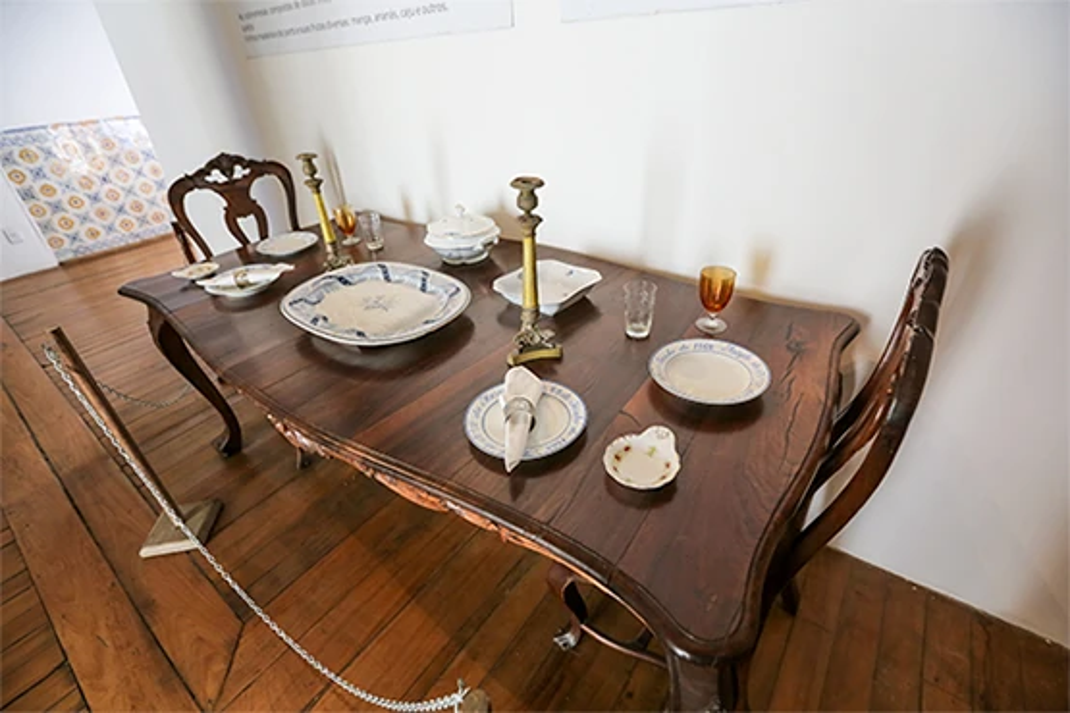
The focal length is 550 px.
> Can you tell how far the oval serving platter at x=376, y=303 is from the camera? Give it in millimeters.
The oval serving platter at x=376, y=303 sits 1326 mm from the camera.
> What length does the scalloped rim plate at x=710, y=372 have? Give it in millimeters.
The length of the scalloped rim plate at x=710, y=372 is about 238 mm.
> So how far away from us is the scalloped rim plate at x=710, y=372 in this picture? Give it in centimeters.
In camera coordinates, the scalloped rim plate at x=710, y=372 has a depth of 106.7 cm.
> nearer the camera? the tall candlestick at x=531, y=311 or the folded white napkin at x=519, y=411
Of the tall candlestick at x=531, y=311 and the folded white napkin at x=519, y=411, the one in front from the camera's view is the folded white napkin.
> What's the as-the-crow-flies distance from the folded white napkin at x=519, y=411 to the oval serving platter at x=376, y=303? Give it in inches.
Taking depth into account, the folded white napkin at x=519, y=411 and the oval serving platter at x=376, y=303 are 22.6 in apart.
